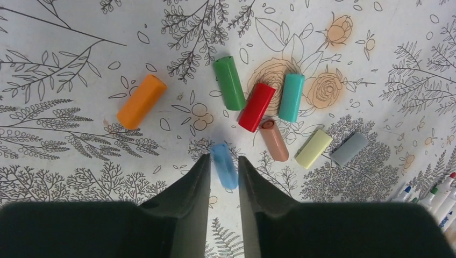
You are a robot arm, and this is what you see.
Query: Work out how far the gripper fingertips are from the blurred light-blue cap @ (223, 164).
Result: 0.1 inches
